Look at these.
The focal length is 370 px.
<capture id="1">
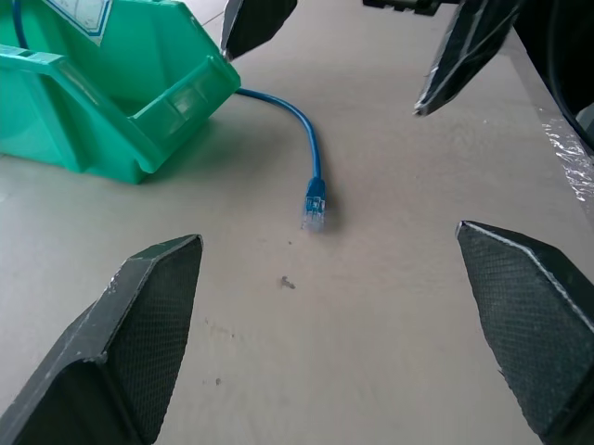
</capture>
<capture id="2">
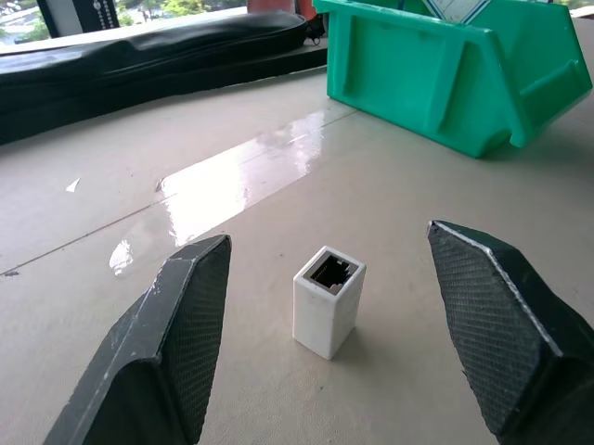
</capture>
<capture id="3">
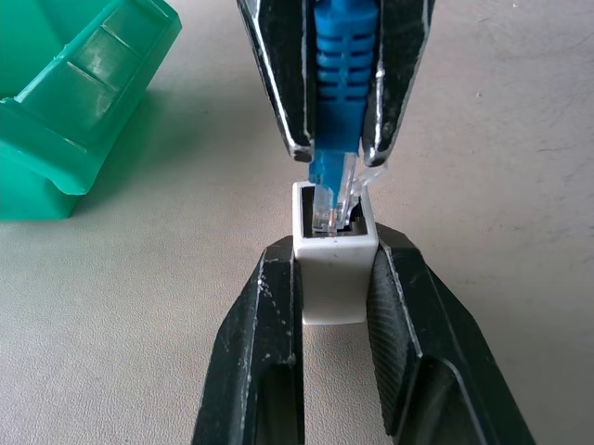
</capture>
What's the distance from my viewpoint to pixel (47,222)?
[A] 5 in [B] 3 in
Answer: A
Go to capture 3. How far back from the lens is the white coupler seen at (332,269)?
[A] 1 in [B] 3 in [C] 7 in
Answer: B
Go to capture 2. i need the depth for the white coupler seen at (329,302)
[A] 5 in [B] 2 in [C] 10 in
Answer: A
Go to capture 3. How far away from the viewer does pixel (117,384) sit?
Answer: 4 in.
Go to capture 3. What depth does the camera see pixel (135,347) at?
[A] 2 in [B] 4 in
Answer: B
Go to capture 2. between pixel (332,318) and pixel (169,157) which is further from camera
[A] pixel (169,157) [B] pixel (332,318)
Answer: A
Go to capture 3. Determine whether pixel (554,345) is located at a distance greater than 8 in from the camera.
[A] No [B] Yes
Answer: A
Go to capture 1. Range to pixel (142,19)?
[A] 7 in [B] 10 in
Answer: B
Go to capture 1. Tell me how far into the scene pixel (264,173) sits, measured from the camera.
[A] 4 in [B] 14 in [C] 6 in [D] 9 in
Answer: D
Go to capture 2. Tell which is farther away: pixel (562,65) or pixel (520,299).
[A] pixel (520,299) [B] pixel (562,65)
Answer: B
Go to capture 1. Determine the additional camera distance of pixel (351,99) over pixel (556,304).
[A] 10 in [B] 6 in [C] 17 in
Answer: A
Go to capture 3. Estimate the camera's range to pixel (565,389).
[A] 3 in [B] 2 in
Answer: A
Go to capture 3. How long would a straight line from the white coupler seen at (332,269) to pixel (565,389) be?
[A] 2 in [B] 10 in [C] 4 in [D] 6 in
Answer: A
